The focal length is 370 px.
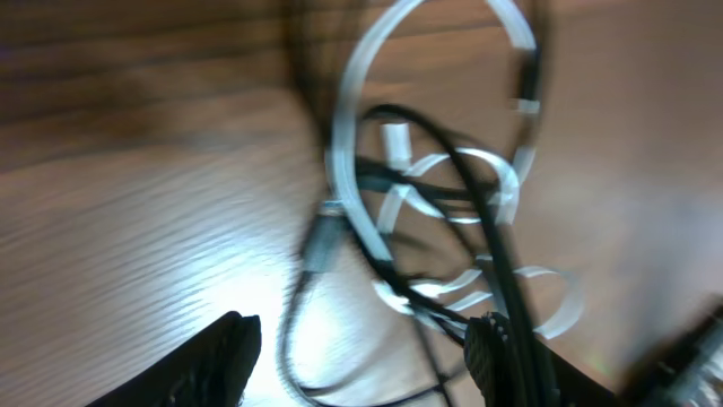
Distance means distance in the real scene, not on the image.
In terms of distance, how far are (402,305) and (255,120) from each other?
131mm

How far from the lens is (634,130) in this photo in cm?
27.6

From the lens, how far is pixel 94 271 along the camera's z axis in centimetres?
13.7

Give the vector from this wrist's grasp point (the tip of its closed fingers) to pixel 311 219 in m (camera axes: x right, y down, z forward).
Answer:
(-0.024, -0.026, 0.078)

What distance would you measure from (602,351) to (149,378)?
1.311 ft

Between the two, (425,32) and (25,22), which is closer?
(25,22)

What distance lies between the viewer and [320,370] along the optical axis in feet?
0.649

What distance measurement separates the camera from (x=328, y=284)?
18.6 centimetres

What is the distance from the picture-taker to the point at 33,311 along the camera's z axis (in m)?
0.132

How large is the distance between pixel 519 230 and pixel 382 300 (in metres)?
0.107

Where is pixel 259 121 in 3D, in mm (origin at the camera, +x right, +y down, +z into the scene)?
(-43, -34, 151)

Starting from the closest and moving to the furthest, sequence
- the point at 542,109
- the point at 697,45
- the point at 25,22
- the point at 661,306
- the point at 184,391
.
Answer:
the point at 184,391 → the point at 25,22 → the point at 542,109 → the point at 697,45 → the point at 661,306

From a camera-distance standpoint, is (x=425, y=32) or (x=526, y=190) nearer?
(x=425, y=32)

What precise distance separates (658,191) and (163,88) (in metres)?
0.376

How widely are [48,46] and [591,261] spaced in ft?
1.146

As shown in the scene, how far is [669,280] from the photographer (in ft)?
1.219

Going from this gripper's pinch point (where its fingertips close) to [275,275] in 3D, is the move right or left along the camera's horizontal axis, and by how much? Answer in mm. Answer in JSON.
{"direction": "left", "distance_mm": 41}

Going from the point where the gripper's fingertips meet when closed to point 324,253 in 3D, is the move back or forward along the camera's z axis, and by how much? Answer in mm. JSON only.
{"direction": "forward", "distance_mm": 85}

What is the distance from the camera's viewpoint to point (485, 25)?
190 millimetres

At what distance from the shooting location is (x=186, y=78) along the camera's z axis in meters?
0.135

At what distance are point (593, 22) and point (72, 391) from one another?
1.080 ft

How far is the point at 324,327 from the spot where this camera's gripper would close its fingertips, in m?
0.103

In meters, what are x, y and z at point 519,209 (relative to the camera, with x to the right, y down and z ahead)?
(0.101, 0.004, 0.238)

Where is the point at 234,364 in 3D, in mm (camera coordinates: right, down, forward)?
(-32, 39, 89)

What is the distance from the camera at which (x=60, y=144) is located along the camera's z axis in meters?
0.123

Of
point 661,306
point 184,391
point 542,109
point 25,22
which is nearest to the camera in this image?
point 184,391

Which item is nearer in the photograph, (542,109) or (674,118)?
(542,109)
